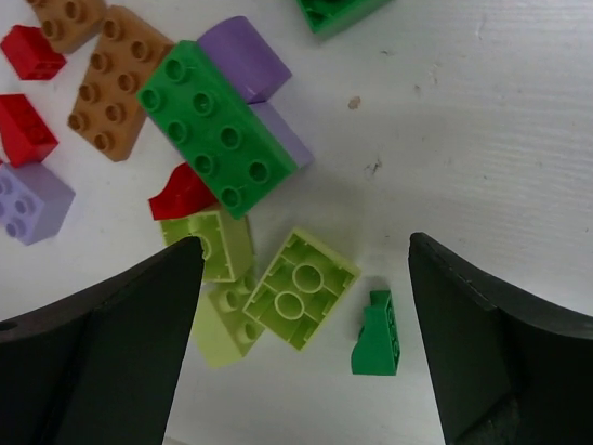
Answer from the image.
Q1. Suppose wrapping paper unrolled sideways across the frame reached the lime brick at <307, 277> first and the lilac brick at <28, 200> second. Which edge, right or left, did it start at?
A1. right

Q2. Swiping the lilac brick at <28, 200> toward the gripper: right or left, from the camera's view?
A2. right

